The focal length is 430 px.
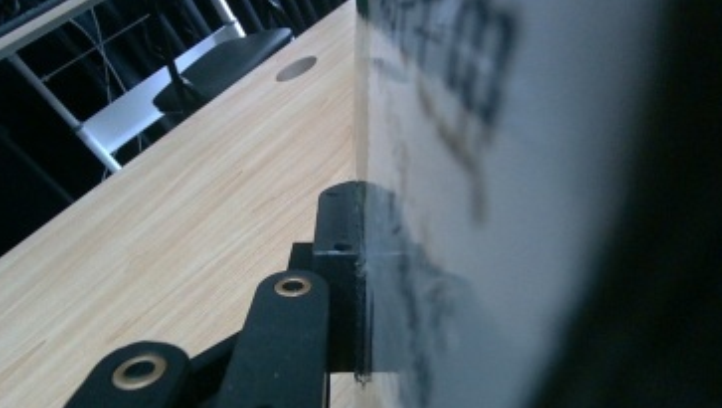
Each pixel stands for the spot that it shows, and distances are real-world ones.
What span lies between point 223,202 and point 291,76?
194mm

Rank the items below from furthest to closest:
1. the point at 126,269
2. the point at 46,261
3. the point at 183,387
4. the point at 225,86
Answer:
the point at 225,86
the point at 46,261
the point at 126,269
the point at 183,387

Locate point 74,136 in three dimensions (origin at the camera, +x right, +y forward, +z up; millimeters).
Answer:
(-1110, 1620, 262)

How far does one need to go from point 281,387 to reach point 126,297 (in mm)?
262

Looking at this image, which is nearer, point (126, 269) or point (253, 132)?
point (126, 269)

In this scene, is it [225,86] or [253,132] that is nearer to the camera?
[253,132]

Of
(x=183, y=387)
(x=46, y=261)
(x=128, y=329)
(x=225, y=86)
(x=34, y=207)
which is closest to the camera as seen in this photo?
(x=183, y=387)

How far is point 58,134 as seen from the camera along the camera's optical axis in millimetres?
1580

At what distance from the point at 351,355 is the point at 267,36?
52.36 inches

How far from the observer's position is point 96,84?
1.758 meters

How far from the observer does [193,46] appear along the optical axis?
1.826 m

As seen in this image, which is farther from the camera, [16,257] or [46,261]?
[16,257]

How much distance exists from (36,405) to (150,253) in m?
0.109

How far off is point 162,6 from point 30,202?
0.944 m

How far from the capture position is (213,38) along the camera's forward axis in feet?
6.039

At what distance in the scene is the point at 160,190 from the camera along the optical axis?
375 millimetres

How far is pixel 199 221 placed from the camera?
0.309 metres

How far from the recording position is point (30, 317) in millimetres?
302

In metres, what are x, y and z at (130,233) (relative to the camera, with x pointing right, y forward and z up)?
(-0.185, 0.337, -0.024)

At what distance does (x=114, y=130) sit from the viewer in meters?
1.668

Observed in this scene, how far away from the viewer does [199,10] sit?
2030 millimetres

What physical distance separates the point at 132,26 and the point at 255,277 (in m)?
2.015

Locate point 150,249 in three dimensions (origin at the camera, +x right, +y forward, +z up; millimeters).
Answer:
(-153, 306, -33)
